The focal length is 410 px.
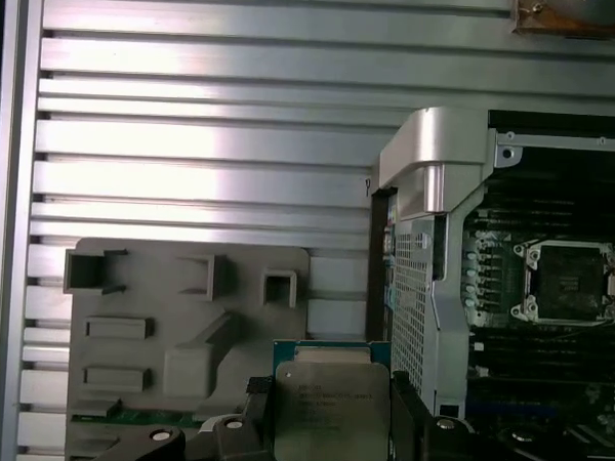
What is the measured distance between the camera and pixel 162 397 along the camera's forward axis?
14.69 inches

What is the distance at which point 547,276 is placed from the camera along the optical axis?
360mm

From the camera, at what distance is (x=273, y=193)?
0.39 m

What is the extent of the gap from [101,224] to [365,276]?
255mm

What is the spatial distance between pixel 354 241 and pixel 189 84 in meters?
0.22

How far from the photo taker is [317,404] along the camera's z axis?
15.0 cm

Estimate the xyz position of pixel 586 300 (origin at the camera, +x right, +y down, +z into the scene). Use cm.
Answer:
(25.0, 6.3, 36.0)

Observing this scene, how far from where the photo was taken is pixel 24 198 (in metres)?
0.39

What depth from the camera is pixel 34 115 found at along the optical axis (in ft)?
1.27

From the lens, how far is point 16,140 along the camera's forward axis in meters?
0.39

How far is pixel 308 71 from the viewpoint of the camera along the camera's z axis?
390mm

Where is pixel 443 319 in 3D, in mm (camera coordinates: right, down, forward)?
(73, 47, 217)

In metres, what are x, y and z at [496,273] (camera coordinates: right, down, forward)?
(0.167, 0.038, 0.358)

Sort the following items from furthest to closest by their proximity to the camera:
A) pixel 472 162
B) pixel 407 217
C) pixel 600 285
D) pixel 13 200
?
pixel 13 200, pixel 600 285, pixel 407 217, pixel 472 162

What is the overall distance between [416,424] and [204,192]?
12.40 inches

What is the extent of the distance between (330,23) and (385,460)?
0.38m

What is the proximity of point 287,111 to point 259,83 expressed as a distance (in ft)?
0.12

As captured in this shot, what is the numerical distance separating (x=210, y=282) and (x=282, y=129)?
0.16 metres

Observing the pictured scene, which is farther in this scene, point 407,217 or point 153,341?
point 153,341

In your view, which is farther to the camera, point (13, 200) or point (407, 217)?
point (13, 200)

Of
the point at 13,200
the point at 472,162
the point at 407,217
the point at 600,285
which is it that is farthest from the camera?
the point at 13,200

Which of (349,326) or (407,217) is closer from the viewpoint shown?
(407,217)

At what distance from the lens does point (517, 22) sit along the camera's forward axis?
384mm
